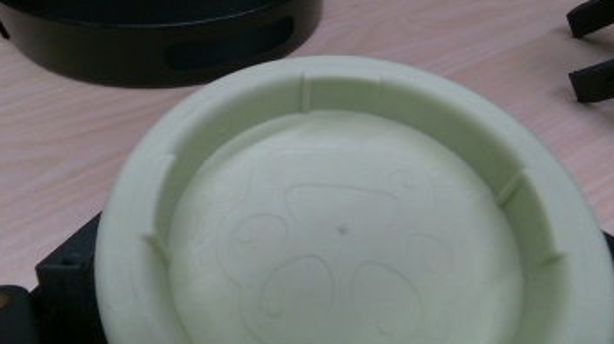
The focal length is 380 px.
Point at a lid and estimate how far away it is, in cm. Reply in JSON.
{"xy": [352, 249], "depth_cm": 7.4}
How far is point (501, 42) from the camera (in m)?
0.298
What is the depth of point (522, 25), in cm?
32.0
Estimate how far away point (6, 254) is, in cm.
16.2
